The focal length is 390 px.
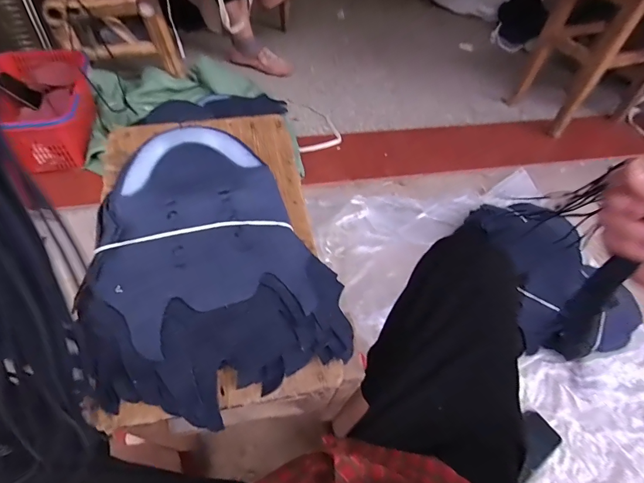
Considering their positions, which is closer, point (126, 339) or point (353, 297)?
point (126, 339)

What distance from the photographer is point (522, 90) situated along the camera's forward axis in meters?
1.27

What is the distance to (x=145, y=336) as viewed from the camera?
0.33 meters

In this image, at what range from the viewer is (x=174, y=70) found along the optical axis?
115.6cm

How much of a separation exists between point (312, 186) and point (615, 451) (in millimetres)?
828

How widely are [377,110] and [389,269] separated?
0.60 metres

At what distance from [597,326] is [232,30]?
1.22 metres

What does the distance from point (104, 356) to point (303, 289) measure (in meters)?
0.18

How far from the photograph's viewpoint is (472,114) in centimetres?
127.7

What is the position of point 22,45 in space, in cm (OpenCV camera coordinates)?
(-91.4, -59.8, 115.1)

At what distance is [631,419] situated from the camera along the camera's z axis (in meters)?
0.82

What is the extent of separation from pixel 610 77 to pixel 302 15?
115.0cm

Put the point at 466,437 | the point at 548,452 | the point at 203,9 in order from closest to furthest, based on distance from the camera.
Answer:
the point at 466,437 < the point at 548,452 < the point at 203,9

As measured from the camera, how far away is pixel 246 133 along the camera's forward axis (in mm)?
531

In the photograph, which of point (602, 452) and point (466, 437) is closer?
point (466, 437)

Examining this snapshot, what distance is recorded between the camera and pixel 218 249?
0.37 meters

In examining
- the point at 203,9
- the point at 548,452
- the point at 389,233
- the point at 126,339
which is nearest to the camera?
the point at 126,339

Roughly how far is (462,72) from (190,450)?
1.49 metres

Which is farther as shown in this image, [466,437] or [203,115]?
[203,115]

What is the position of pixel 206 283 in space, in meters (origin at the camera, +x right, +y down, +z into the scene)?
(-0.106, 0.038, 0.354)

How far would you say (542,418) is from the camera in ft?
2.58

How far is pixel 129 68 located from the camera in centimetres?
120.2

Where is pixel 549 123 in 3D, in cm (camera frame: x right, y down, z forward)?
(70.0, -36.5, 125.3)
